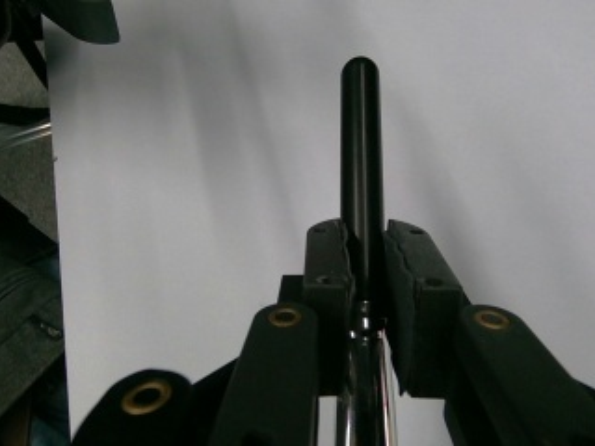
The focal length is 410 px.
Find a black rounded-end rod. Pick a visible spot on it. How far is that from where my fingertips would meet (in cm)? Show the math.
Where the fingertips would meet: at (355, 246), depth ≈ 11.2 cm
Black rounded-end rod: at (359, 181), depth ≈ 9.2 cm
Ahead = object depth − fingertip depth = 9.2 − 11.2 = -2.0 cm
Right of the fingertips ≈ 0.0 cm
Down from the fingertips ≈ -1.6 cm
Straight-line distance = √(ahead² + right² + down²) = √((-2.0)² + 0.0² + (-1.6)²) = 2.6 cm
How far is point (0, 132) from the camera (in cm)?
108.2
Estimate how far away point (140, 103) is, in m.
0.25
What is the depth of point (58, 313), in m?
0.28
